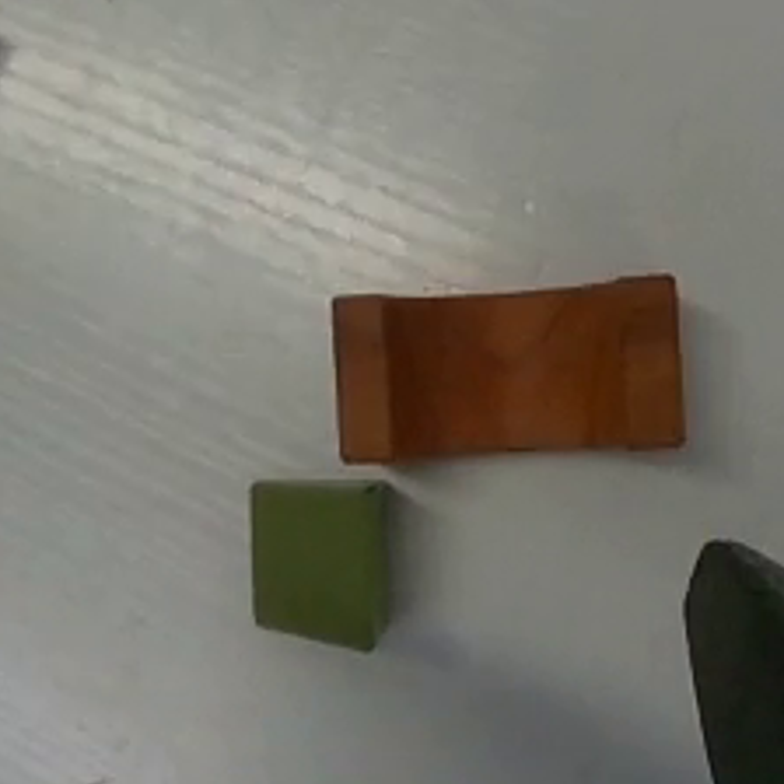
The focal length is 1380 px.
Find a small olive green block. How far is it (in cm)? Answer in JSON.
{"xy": [316, 530], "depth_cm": 26.0}
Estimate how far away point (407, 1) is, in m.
0.27
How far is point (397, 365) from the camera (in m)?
0.25
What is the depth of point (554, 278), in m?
0.27
